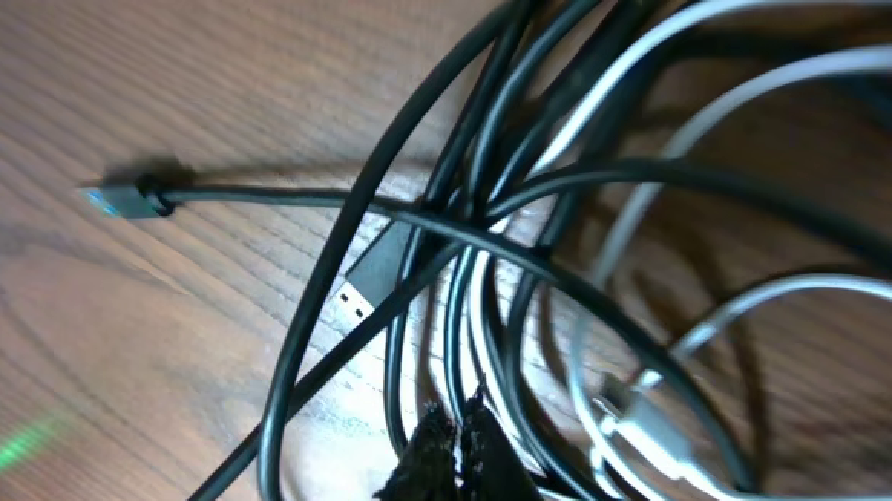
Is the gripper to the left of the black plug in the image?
no
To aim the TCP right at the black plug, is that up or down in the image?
up
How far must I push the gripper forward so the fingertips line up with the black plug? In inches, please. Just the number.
2.9
